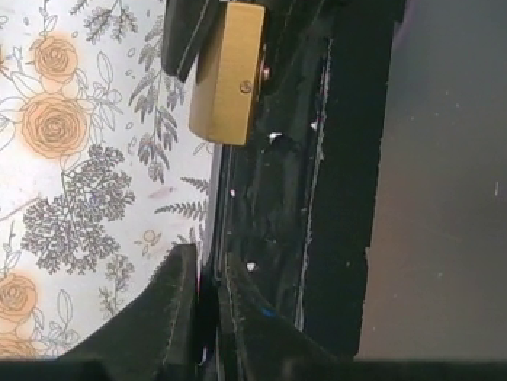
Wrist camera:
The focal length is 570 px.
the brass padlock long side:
2.6 cm
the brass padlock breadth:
1.3 cm
